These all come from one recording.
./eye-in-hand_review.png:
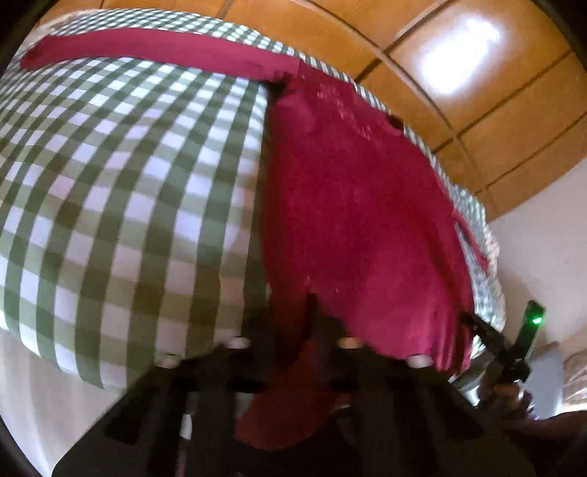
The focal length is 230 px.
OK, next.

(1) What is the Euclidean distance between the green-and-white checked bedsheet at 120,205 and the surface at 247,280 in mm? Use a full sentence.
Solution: The distance separating the green-and-white checked bedsheet at 120,205 and the surface at 247,280 is roughly 86 mm.
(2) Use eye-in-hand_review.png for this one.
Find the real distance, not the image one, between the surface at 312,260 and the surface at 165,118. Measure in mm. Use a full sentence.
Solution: Going straight from the surface at 312,260 to the surface at 165,118 covers 159 mm.
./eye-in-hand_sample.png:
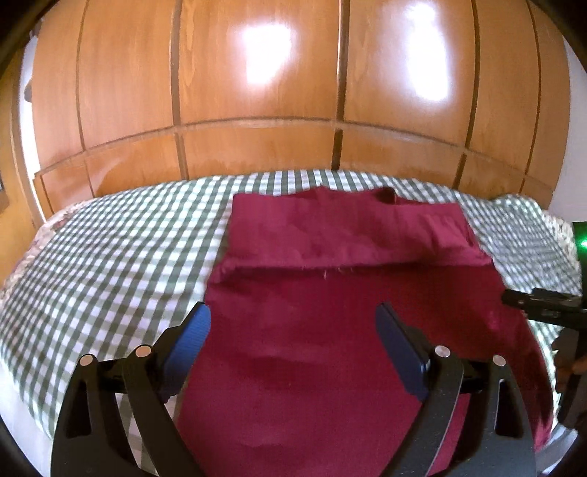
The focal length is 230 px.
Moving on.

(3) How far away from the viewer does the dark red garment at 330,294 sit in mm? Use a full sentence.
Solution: Seen from the camera, the dark red garment at 330,294 lies at a depth of 247 mm.
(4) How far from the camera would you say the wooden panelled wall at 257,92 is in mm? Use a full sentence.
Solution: From the look of it, the wooden panelled wall at 257,92 is 427 mm from the camera.
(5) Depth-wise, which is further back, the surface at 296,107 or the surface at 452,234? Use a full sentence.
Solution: Between the surface at 296,107 and the surface at 452,234, the greater distance from the camera belongs to the surface at 296,107.
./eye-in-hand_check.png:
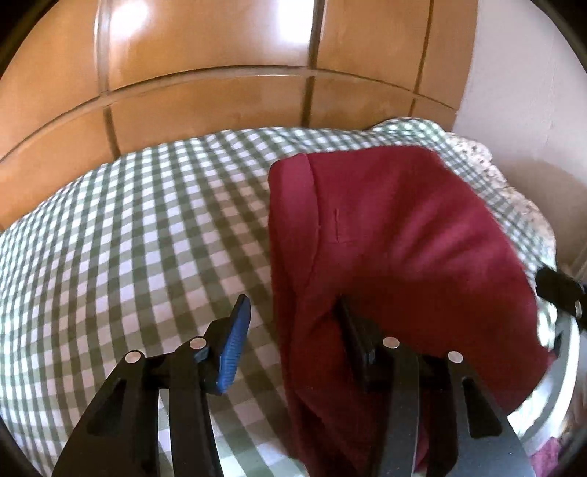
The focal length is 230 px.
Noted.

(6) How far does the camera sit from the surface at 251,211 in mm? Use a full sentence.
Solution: In this image, the depth of the surface at 251,211 is roughly 233 mm.
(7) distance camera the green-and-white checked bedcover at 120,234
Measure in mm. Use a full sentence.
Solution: From the lens, the green-and-white checked bedcover at 120,234 is about 196 mm away.
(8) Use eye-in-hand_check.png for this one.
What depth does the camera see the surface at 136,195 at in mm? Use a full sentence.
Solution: The distance from the camera to the surface at 136,195 is 241 mm.
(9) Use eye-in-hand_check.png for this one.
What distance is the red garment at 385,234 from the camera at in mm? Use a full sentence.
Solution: The picture puts the red garment at 385,234 at a depth of 130 mm.
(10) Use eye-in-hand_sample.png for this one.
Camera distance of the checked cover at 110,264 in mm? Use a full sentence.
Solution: Relative to the camera, the checked cover at 110,264 sits at a depth of 276 mm.
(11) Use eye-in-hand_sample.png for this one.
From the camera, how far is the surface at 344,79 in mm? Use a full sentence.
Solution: Measured from the camera, the surface at 344,79 is 402 mm away.
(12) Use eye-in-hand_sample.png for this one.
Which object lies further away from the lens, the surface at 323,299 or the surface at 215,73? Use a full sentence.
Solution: Between the surface at 215,73 and the surface at 323,299, the one that lies farther from the camera is the surface at 215,73.
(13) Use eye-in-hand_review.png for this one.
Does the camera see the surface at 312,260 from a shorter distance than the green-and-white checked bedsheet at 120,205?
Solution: no
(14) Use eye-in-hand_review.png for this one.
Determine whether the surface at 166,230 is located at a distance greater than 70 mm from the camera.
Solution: yes
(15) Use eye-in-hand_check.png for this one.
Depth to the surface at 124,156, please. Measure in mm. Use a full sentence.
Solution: In camera coordinates, the surface at 124,156 has a depth of 293 mm.
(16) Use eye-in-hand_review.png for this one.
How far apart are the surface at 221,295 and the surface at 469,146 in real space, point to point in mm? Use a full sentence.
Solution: The surface at 221,295 and the surface at 469,146 sit about 938 mm from each other.
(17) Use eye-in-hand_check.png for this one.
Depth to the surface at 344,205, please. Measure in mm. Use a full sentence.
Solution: The depth at the surface at 344,205 is 142 mm.
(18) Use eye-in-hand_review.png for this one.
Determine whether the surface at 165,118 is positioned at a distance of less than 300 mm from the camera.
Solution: yes
